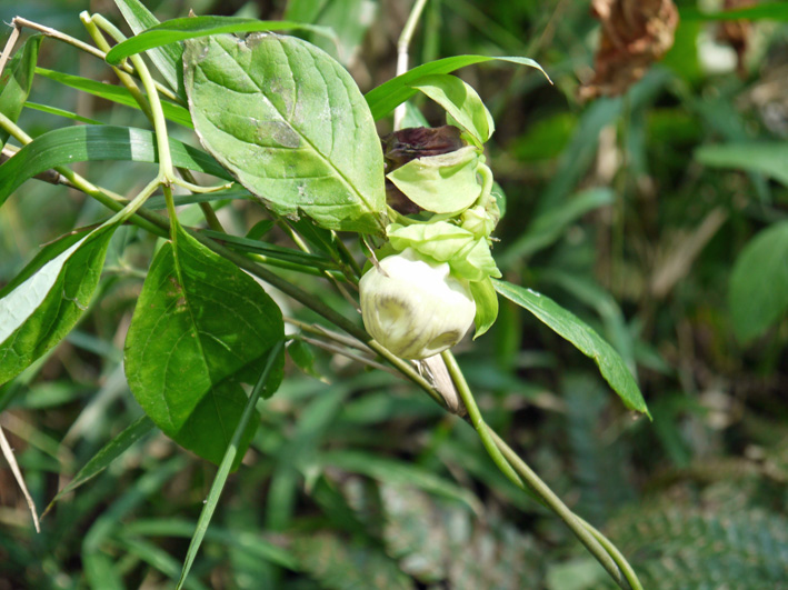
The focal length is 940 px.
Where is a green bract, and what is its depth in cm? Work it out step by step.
Location: (448, 248)
Opposite edges: (389, 226), (500, 273)
Size in the image = √((500 − 389)² + (273 − 226)²) = 121 px
Physical size ≈ 2.3 cm
Depth = focal length × physical size / size in the image = 940 × 2.3 / 121 = 17.9 cm
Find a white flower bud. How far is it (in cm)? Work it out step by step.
Location: (415, 306)
Opposite edges: (360, 282), (467, 329)
Size in the image = √((467 − 360)² + (329 − 282)²) = 117 px
Physical size ≈ 2.2 cm
Depth = focal length × physical size / size in the image = 940 × 2.2 / 117 = 17.7 cm
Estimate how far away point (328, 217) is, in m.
0.185
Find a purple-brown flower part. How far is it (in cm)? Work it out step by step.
Location: (411, 151)
Opposite edges: (386, 200), (447, 125)
Size in the image = √((447 − 386)² + (200 − 125)²) = 97 px
Physical size ≈ 2.0 cm
Depth = focal length × physical size / size in the image = 940 × 2.0 / 97 = 19.4 cm
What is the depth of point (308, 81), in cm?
18.6
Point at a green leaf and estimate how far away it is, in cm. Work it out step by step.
Location: (199, 345)
Opposite edges: (197, 242), (199, 453)
Size in the image = √((199 − 197)² + (453 − 242)²) = 211 px
Physical size ≈ 4.4 cm
Depth = focal length × physical size / size in the image = 940 × 4.4 / 211 = 19.6 cm
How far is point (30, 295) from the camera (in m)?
0.173
